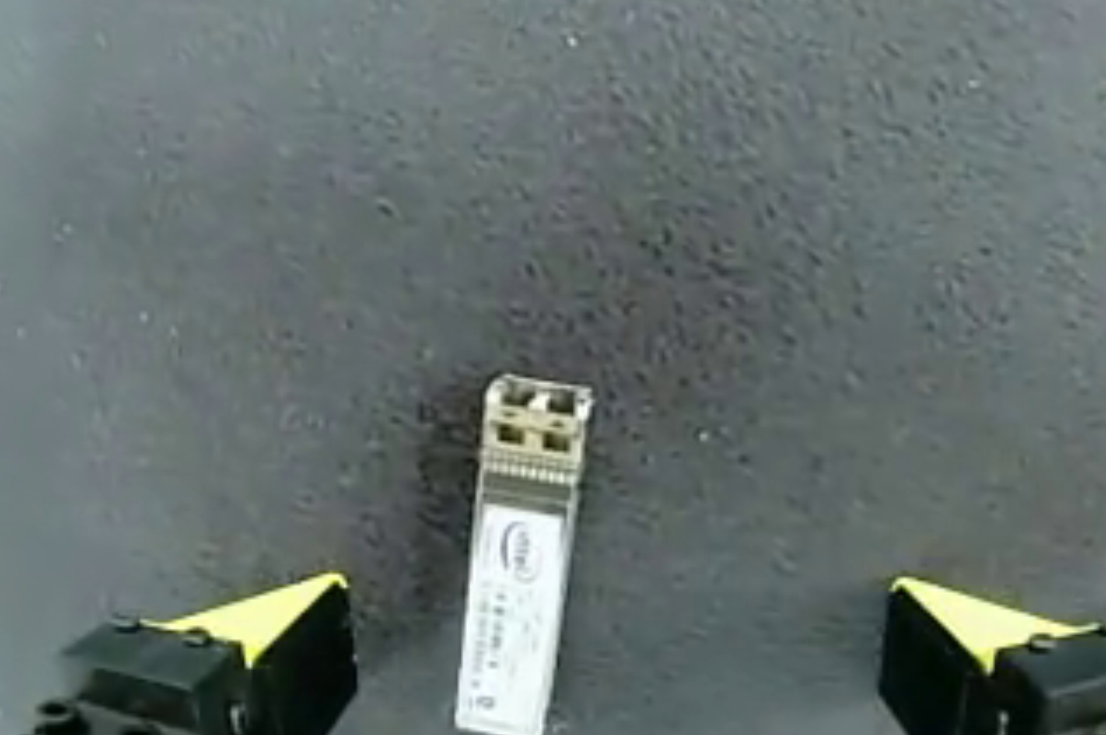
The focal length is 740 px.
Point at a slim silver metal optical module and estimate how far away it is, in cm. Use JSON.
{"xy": [530, 418], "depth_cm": 9.7}
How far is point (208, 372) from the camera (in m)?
0.110
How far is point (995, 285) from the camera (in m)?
0.105
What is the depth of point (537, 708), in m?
0.101
